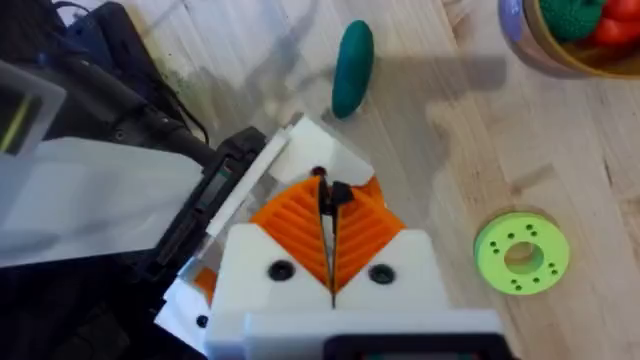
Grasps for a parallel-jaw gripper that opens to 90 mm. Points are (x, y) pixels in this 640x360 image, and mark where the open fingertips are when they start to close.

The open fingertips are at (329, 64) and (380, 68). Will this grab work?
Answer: Yes

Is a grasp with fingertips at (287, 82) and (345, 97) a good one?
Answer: No

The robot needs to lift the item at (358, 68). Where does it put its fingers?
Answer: [[326, 67], [381, 76]]

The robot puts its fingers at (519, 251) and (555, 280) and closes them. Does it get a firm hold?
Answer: Yes

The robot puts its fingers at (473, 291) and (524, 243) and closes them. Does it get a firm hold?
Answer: Yes

